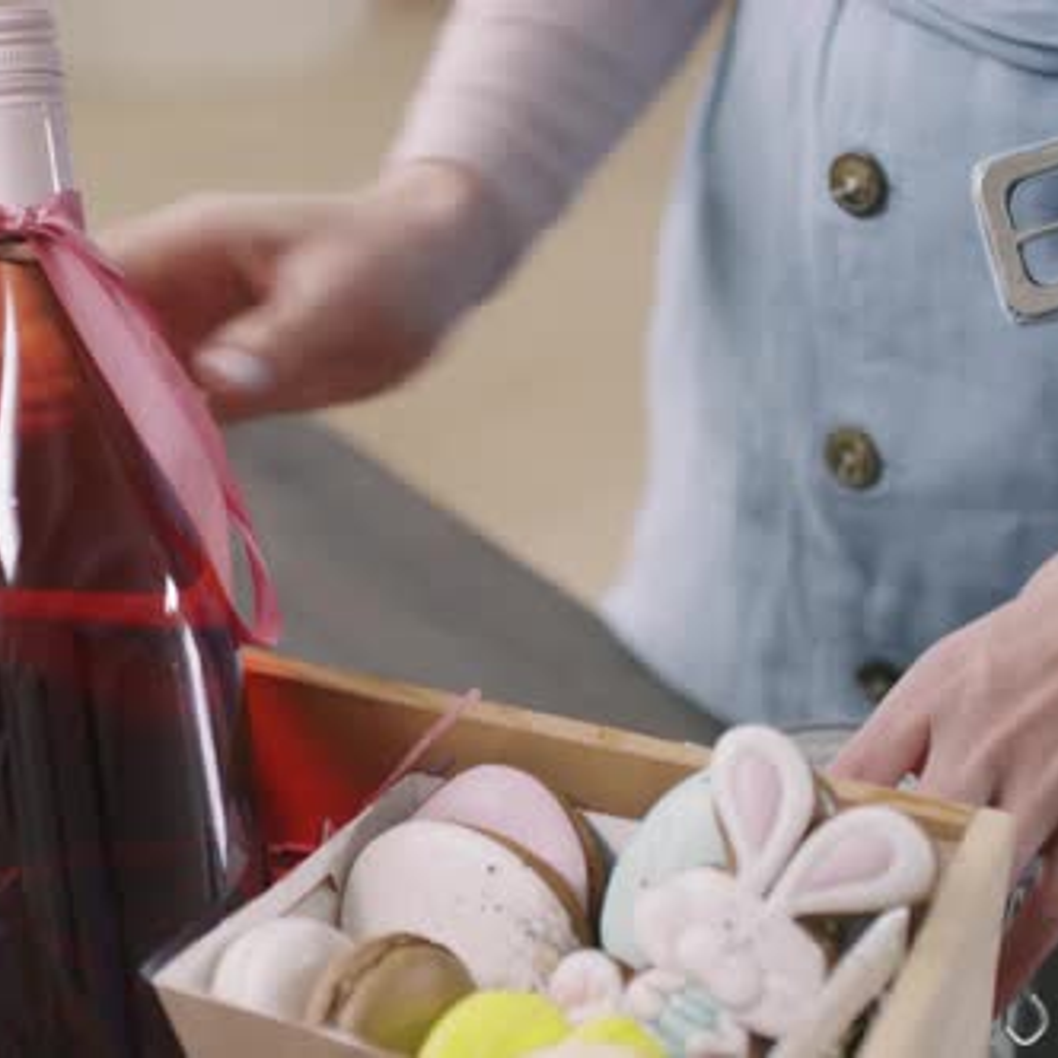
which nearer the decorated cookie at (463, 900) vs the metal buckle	the decorated cookie
